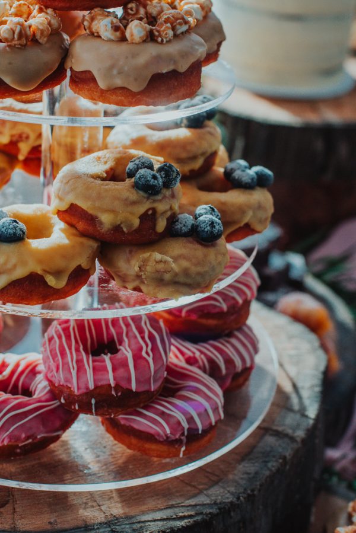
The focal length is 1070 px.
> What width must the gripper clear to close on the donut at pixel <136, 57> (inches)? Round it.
4 in.
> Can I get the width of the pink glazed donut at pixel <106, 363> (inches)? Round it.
4 in.
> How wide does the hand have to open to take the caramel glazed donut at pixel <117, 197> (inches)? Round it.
3 in.
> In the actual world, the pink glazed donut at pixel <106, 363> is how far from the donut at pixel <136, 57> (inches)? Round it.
9 in.
